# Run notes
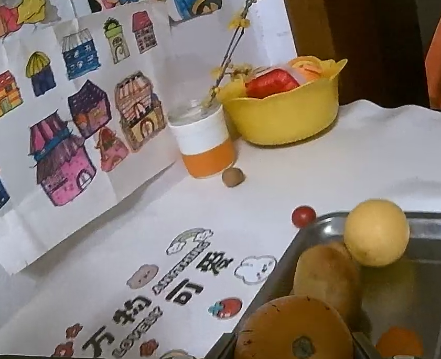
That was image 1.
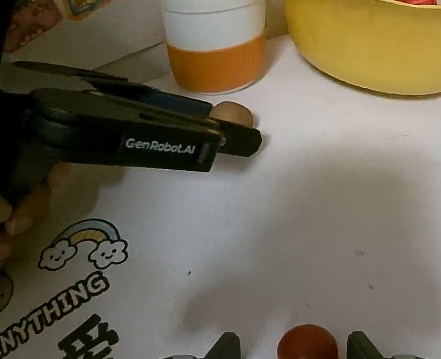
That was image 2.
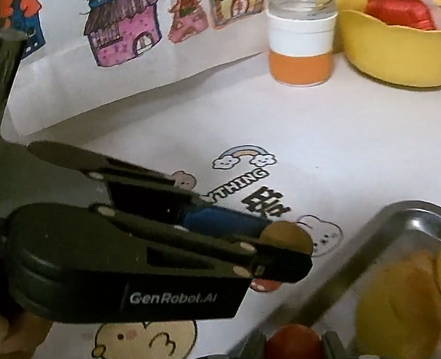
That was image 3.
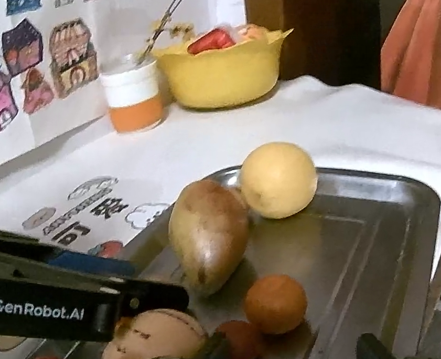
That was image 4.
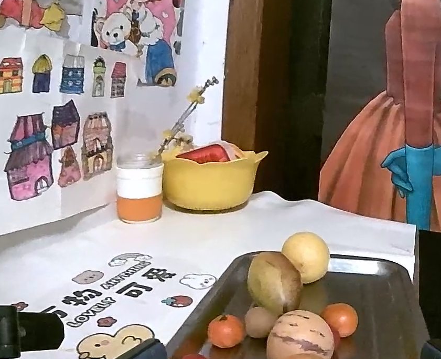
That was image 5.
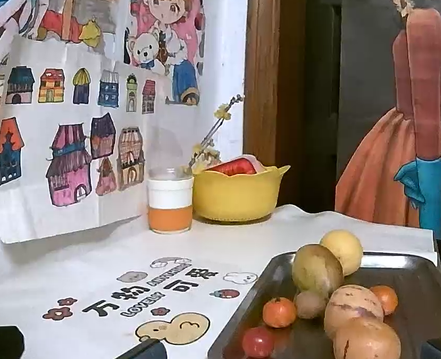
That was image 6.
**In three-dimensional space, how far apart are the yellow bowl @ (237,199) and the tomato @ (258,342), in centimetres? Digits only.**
44.6

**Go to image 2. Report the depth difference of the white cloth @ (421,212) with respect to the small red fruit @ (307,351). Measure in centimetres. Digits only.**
6.7

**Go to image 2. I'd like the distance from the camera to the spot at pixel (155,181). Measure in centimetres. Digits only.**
25.0

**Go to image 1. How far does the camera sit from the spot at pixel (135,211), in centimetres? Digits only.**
56.3

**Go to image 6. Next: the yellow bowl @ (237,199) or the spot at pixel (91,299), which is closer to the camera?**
spot at pixel (91,299)

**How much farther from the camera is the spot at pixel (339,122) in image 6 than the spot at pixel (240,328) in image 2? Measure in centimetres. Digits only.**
84.5

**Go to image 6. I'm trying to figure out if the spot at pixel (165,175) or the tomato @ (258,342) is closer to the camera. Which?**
tomato @ (258,342)

